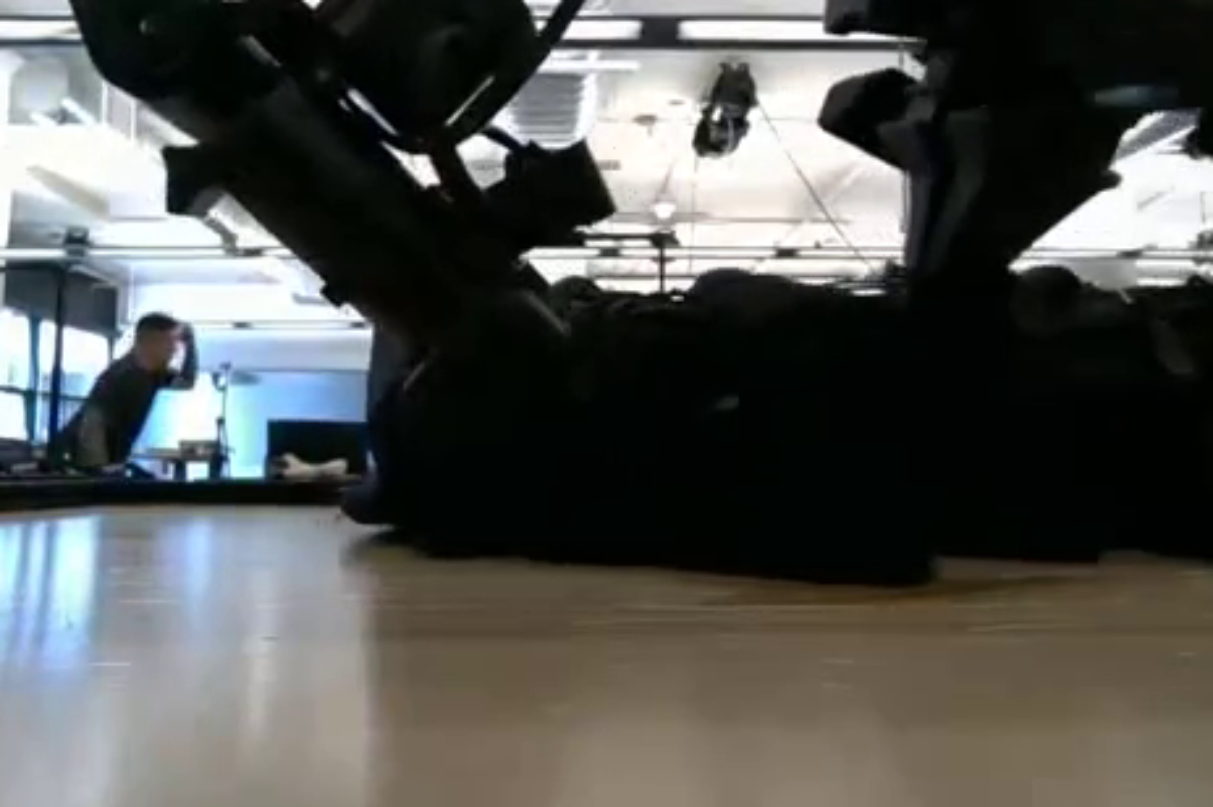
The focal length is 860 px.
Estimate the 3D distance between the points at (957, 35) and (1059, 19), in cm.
3.9
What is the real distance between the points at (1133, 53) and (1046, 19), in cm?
5.6
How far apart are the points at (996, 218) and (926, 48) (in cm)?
7.3
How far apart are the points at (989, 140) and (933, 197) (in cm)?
3.4
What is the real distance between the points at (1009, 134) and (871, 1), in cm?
6.5
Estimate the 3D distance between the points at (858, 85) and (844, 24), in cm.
5.5
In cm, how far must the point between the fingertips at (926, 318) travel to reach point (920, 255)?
2.4
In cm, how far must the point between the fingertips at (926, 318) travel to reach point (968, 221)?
3.8
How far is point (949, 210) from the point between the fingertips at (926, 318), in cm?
4.0
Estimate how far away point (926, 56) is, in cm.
32.6
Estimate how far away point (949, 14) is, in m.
0.292
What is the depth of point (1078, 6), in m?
0.282
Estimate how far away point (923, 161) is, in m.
0.322
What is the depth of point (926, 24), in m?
0.308
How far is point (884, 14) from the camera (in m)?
0.295
